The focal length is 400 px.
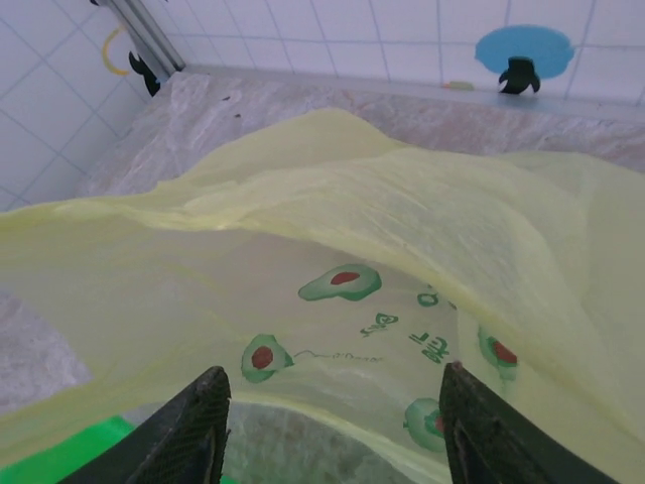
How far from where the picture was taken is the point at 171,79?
64.7 cm

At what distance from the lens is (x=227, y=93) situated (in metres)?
0.570

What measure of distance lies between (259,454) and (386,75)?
0.435 metres

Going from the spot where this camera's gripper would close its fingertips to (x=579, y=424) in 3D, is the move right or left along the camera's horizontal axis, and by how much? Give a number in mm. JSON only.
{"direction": "right", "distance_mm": 136}

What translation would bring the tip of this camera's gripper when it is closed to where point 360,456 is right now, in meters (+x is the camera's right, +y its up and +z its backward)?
(0.022, -0.116, -0.183)

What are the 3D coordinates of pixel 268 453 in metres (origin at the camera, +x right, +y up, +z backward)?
(-0.044, -0.160, -0.298)

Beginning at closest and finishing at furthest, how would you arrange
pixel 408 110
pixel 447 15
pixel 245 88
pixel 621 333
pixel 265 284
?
1. pixel 621 333
2. pixel 265 284
3. pixel 447 15
4. pixel 408 110
5. pixel 245 88

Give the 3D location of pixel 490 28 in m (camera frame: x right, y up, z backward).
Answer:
(0.159, 0.207, -0.379)

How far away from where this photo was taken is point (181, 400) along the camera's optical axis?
0.241 ft

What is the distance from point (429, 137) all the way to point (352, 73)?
17.6cm

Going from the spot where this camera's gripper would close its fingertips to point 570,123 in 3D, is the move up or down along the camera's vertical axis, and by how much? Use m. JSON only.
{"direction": "up", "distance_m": 0.144}

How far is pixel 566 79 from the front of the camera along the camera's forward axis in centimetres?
38.2

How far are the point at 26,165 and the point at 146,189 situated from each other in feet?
0.693

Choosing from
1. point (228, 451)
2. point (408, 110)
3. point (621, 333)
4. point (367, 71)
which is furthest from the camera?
point (367, 71)

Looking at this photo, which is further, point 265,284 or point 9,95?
point 9,95

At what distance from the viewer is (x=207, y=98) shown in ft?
1.908

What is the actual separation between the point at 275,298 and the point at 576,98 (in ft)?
1.163

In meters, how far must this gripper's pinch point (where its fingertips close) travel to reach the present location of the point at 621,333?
0.253

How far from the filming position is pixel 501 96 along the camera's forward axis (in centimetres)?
42.1

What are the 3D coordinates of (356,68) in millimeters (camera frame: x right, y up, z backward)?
(39, 225, -507)

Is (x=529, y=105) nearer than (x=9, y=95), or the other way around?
(x=529, y=105)

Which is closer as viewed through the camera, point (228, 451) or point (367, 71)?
point (228, 451)

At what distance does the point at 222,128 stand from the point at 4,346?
369mm

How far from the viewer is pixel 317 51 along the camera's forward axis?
517 millimetres

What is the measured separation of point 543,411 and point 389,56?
0.404 metres

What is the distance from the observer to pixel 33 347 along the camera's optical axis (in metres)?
0.438

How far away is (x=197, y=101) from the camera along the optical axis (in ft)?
1.923
